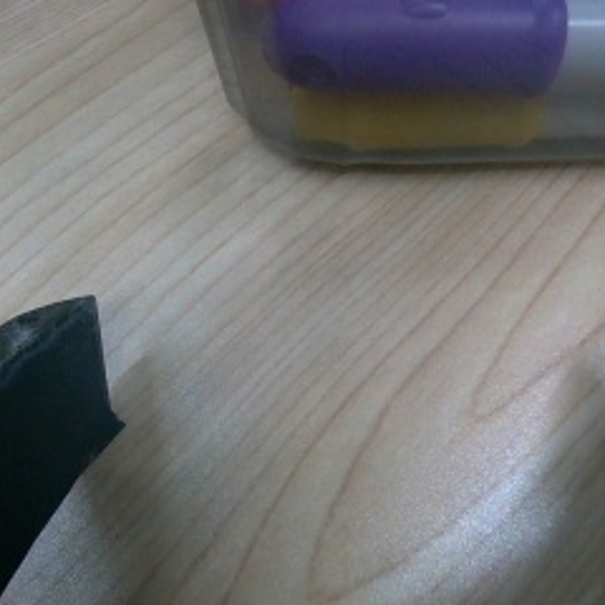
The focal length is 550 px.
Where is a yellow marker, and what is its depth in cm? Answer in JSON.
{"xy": [361, 119], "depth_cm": 10.5}
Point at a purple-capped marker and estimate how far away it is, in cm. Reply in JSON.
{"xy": [351, 44], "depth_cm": 8.6}
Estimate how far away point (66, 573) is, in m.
0.087
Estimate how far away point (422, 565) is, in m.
0.088
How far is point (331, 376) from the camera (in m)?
0.101
